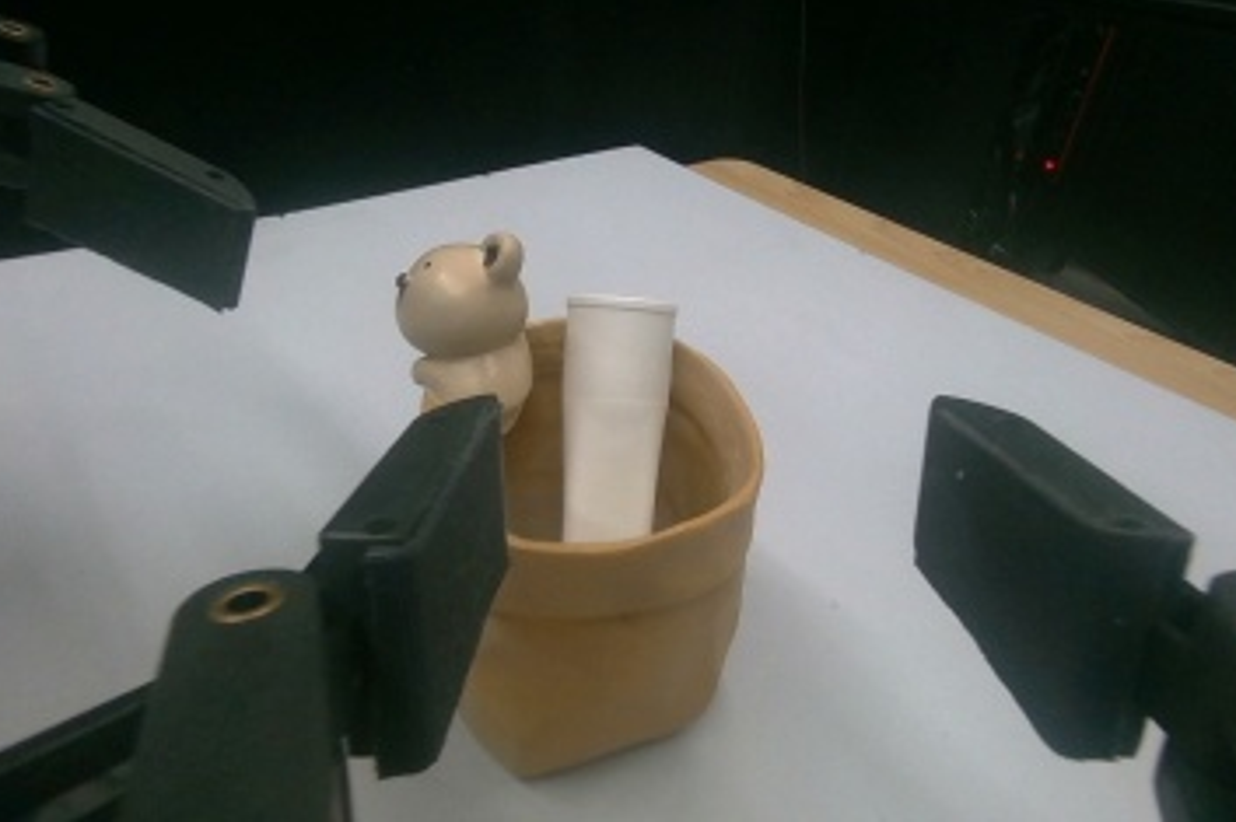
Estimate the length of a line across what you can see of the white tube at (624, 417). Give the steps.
Real size ≈ 2.1 cm
Opposite edges: (565, 417), (663, 417)
Size in the image = 663 - 565 = 98 px
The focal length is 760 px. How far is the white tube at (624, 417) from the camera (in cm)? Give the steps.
Distance from the camera = focal length * real size / size in the image = 760 * 2.1 / 98 = 16.3 cm
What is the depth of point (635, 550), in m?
0.126
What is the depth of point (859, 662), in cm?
20.3
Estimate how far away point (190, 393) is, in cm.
27.5
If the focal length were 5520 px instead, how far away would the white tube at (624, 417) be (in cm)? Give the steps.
Distance from the camera = focal length * real size / size in the image = 5520 * 2.1 / 98 = 118.3 cm
